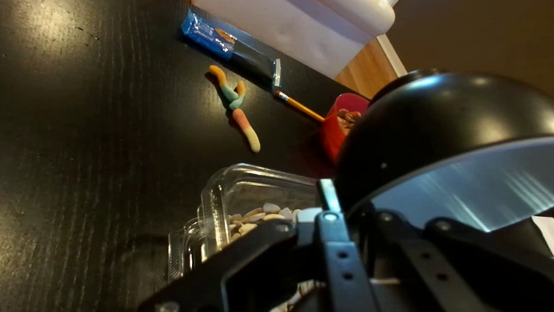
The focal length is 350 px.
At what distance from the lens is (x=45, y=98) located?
0.271 metres

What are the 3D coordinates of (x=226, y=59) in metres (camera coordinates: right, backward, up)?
(-0.065, -0.451, 0.125)

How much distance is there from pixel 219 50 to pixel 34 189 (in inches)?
11.01

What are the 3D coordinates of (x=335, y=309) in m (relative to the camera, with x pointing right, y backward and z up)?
(0.013, -0.075, -0.033)

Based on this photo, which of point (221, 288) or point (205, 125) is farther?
point (205, 125)

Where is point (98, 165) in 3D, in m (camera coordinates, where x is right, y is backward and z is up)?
(-0.135, -0.263, -0.007)

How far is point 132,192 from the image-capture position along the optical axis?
265 millimetres

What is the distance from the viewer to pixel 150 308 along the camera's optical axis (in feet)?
0.274

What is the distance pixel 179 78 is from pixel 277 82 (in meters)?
0.149

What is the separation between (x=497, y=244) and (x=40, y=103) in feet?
0.997

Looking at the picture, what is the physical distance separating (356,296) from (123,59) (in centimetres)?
34.4

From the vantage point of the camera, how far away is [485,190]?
0.633 feet

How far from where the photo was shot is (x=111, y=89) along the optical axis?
31.5 cm

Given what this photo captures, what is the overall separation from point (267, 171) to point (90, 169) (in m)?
0.132

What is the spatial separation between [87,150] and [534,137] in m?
0.274

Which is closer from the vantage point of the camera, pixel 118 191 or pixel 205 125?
pixel 118 191

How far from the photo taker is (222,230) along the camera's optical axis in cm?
21.2

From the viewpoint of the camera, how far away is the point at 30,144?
24.3 cm

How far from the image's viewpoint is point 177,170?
302 mm

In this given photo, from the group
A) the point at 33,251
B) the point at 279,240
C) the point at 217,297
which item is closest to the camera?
the point at 217,297

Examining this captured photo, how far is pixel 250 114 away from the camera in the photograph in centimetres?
41.5

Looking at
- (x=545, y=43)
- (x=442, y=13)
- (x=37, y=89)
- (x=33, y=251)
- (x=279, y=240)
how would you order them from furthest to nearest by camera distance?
(x=442, y=13), (x=545, y=43), (x=37, y=89), (x=33, y=251), (x=279, y=240)

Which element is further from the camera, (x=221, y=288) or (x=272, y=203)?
(x=272, y=203)
